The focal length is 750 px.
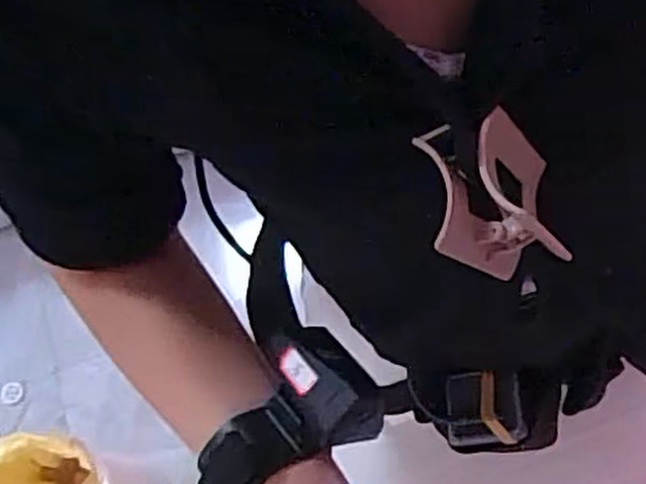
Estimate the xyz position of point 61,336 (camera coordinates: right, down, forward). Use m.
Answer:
(-0.483, 0.177, 1.610)

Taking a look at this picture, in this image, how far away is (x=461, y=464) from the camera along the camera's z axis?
24.99 inches

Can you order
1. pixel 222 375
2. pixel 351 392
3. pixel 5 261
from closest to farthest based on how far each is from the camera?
pixel 351 392 < pixel 222 375 < pixel 5 261

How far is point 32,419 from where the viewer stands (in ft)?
5.022

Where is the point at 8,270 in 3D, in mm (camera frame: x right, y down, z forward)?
(-613, 51, 1708)

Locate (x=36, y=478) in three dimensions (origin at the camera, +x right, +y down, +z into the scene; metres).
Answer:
(-0.433, 0.370, 1.347)

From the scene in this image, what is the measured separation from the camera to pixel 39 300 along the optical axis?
1.676 metres

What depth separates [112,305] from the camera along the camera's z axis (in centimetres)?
43.0

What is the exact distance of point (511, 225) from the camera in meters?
0.267

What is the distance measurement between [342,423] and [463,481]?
31.7 centimetres

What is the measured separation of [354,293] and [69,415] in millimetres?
1165

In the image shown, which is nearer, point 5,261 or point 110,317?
point 110,317

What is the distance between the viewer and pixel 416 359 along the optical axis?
1.605 feet

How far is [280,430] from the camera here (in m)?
0.381

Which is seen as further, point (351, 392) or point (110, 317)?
point (110, 317)

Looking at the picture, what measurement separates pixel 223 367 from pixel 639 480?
0.381 m

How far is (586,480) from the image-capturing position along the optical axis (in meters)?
0.602

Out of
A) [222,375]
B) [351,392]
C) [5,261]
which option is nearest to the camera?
[351,392]

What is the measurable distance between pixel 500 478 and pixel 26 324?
1255 millimetres

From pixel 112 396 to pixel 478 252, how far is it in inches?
55.47

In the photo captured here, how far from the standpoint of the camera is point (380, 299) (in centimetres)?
47.1

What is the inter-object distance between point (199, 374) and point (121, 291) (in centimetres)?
6.3
